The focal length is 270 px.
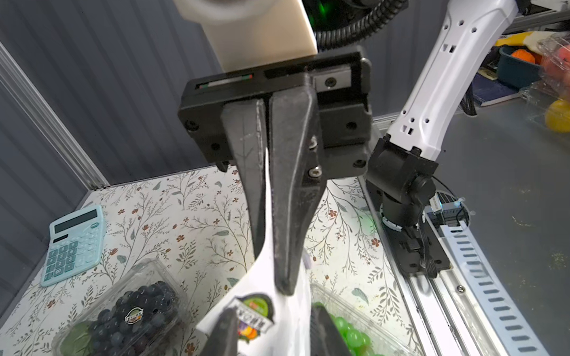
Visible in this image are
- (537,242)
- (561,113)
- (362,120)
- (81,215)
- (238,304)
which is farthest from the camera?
(81,215)

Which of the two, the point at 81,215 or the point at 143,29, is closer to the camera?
the point at 143,29

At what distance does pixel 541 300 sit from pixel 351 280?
0.234m

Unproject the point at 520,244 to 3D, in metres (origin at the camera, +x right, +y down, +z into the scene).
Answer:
(0.347, 0.092, 0.427)

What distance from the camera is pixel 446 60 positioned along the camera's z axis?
356mm

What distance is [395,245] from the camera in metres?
0.457

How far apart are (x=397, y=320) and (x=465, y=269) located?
127 mm

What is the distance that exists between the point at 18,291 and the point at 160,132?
0.444 m

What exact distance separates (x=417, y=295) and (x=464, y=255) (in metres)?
0.098

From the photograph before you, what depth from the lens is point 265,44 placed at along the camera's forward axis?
0.423 ft

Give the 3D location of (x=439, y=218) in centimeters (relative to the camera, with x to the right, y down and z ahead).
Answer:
(26.2, 6.3, 48.2)

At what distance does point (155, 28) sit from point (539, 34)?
0.905 meters

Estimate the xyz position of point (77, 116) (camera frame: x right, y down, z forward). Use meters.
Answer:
(-0.544, -0.151, 0.679)

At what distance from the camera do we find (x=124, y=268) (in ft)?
1.752

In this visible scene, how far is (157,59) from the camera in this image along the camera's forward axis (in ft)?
1.957

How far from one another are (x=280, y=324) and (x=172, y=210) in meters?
0.584

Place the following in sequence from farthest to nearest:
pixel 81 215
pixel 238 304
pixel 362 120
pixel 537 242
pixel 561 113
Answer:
pixel 81 215
pixel 561 113
pixel 537 242
pixel 362 120
pixel 238 304

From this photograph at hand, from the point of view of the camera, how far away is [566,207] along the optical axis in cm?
45.3

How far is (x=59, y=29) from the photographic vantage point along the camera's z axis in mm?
551

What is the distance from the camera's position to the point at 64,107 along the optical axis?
2.174 feet

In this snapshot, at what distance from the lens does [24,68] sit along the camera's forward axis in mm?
598

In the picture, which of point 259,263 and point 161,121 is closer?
point 259,263

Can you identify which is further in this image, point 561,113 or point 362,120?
point 561,113
